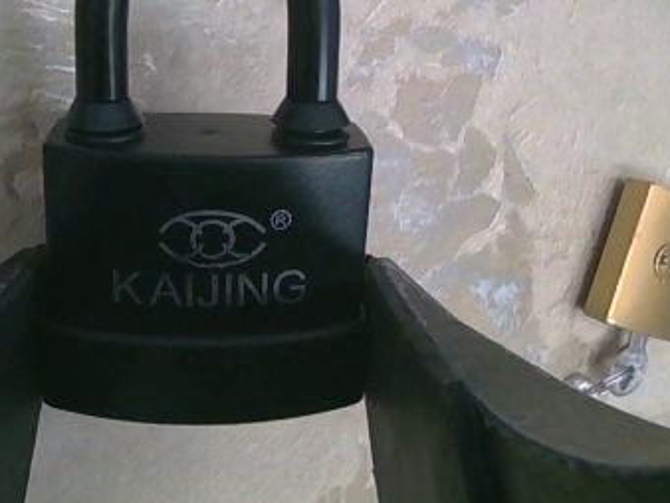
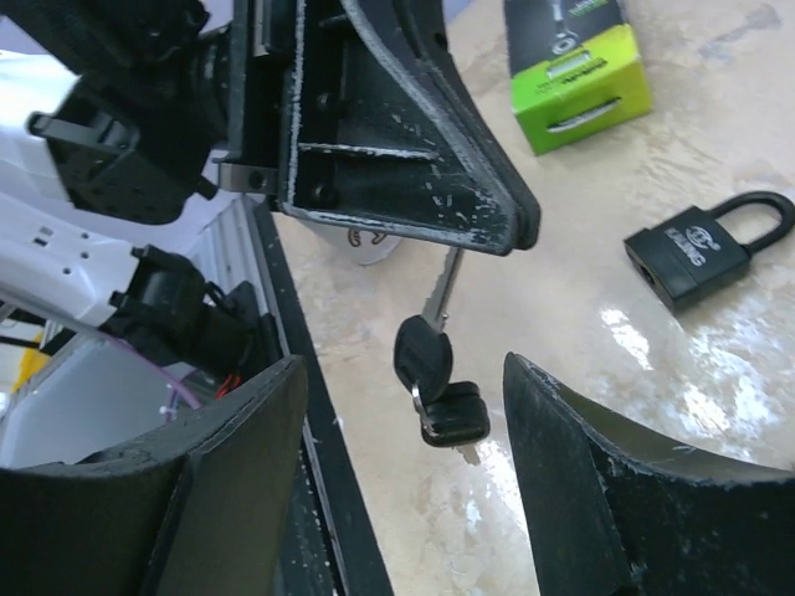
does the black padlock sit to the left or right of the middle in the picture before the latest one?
Left
